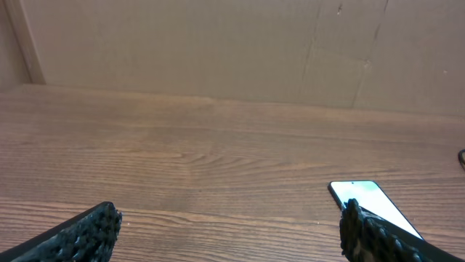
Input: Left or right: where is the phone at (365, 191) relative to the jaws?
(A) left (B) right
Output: (B) right
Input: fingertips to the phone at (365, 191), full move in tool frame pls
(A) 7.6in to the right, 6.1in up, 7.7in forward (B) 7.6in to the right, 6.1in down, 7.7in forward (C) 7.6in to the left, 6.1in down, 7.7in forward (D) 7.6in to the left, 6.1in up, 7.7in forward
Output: (B) 7.6in to the right, 6.1in down, 7.7in forward
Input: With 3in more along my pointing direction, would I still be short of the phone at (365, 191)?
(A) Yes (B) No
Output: (A) Yes
